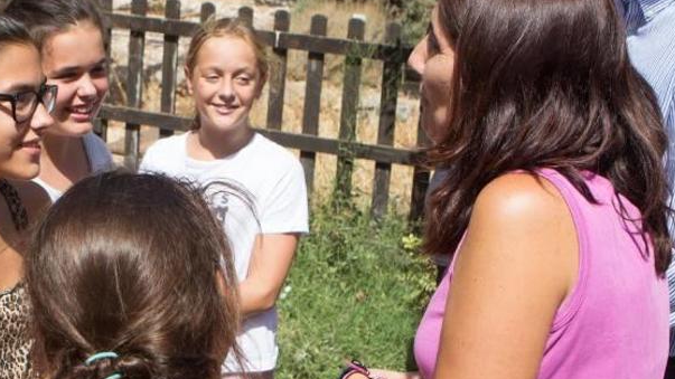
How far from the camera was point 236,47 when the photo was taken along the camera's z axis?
3.38m

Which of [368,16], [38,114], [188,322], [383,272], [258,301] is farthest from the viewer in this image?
[368,16]

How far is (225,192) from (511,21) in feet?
3.67

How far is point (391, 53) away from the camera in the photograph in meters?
6.29

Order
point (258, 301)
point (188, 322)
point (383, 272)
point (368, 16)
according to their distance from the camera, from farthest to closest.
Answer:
point (368, 16) > point (383, 272) > point (258, 301) > point (188, 322)

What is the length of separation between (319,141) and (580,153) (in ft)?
15.4

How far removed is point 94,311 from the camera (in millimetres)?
1563

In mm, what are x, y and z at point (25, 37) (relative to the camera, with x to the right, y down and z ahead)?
(-717, -349, 2483)

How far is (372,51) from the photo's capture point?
20.4 feet

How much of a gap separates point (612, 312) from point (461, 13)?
1.68 feet

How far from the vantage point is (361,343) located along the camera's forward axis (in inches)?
200

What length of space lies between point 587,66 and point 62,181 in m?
1.65

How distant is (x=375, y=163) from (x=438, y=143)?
4.50m

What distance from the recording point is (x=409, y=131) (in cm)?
836

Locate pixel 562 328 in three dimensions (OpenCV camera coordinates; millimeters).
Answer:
(333, 205, 1614)

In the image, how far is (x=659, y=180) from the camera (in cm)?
178

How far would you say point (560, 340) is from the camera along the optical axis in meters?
1.62

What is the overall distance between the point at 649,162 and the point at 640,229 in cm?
12

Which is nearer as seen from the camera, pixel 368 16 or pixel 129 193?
pixel 129 193

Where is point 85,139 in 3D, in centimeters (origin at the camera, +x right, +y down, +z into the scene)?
(-71, -14, 307)

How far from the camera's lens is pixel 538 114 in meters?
1.67

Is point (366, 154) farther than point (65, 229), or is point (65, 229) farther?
point (366, 154)

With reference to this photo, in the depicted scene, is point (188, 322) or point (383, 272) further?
point (383, 272)
